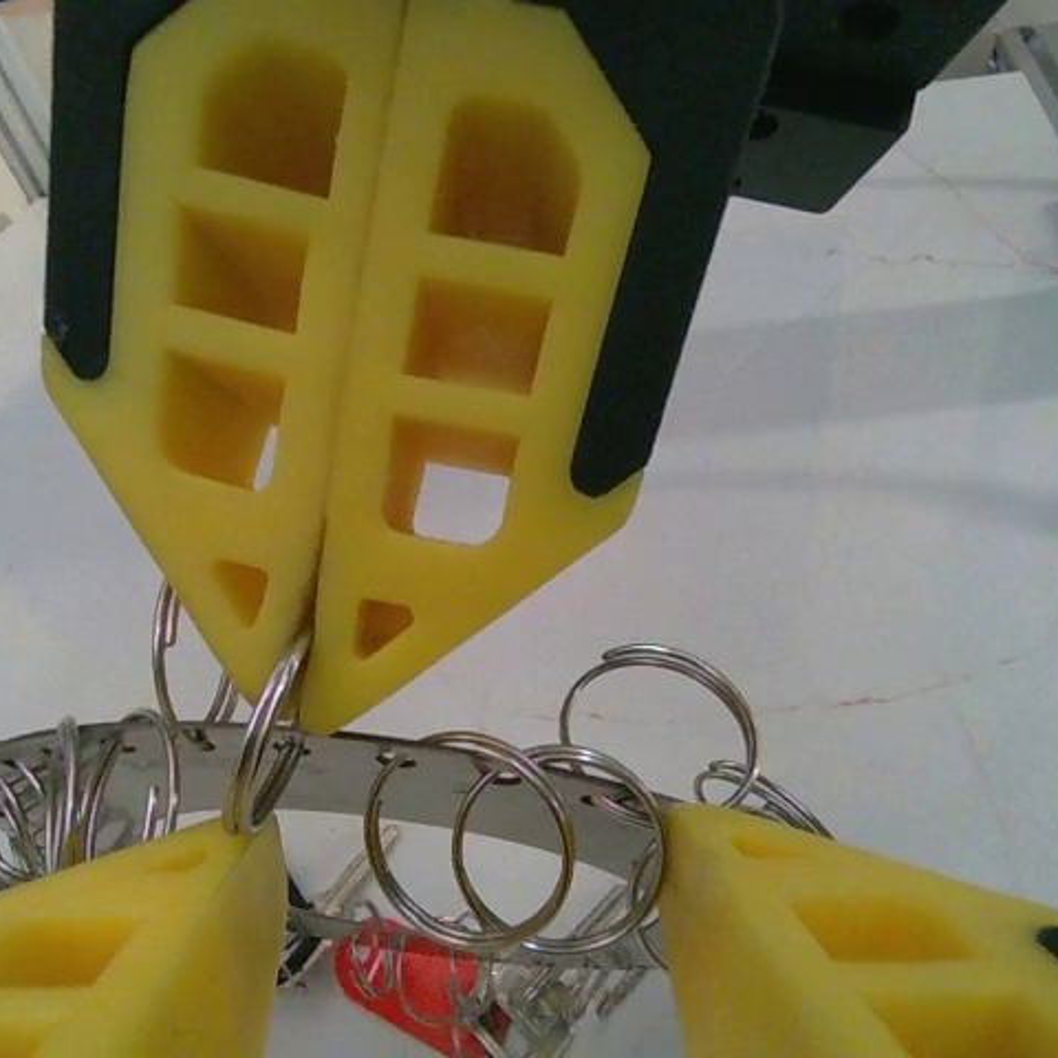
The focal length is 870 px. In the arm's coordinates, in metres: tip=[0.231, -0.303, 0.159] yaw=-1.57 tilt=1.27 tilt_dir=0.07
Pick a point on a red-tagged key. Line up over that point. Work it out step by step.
Red-tagged key: at (408, 979)
Going straight down, the gripper lands at: (465, 850)
Gap right in the image ≈ -0.047 m
Gap up in the image ≈ 0.037 m (measured in the arm's xy plane; from this camera angle, the point appears below the landing spot)
Image right, in the arm's axes = (cos(yaw), sin(yaw)) = (cos(-1.57), sin(-1.57)) = (0.001, -1.000)
Image up, in the arm's axes = (-sin(yaw), cos(yaw)) = (1.000, 0.001)
Move = gap right × image right + gap up × image up = -0.047 × (0.001, -1.000) + 0.037 × (1.000, 0.001) = (0.037, 0.047) m
New position = tip + move = (0.231, -0.303) + (0.037, 0.047) = (0.268, -0.256) m
Length of the move = √(0.037² + 0.047²) = 0.060 m
Lined up to begin with (within 0.02 m)? 0.060 ≥ 0.02, so no
